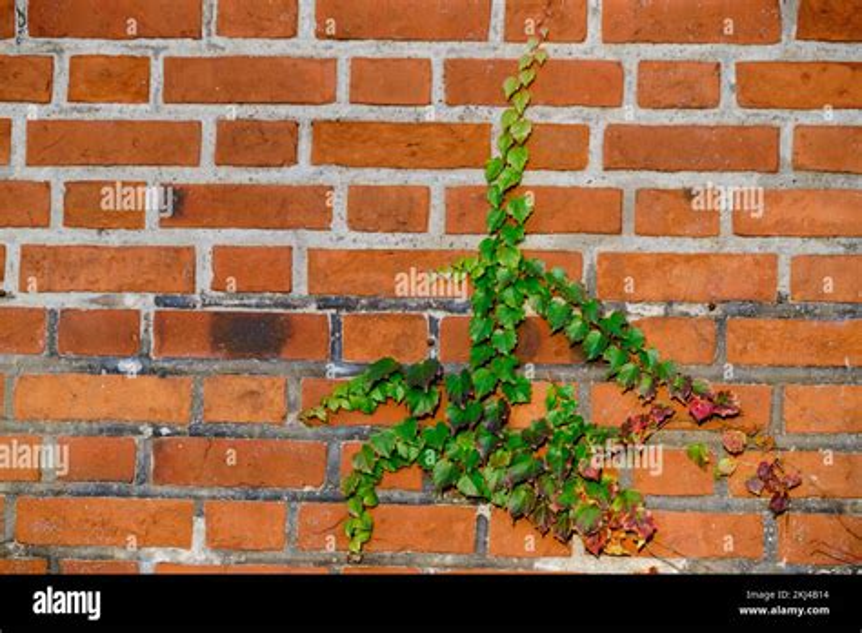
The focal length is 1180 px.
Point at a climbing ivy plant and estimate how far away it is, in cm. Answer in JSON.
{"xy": [499, 384], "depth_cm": 155.1}
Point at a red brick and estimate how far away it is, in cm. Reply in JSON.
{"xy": [686, 277], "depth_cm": 154.1}
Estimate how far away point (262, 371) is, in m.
1.556
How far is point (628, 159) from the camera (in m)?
1.537
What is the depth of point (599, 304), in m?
1.537
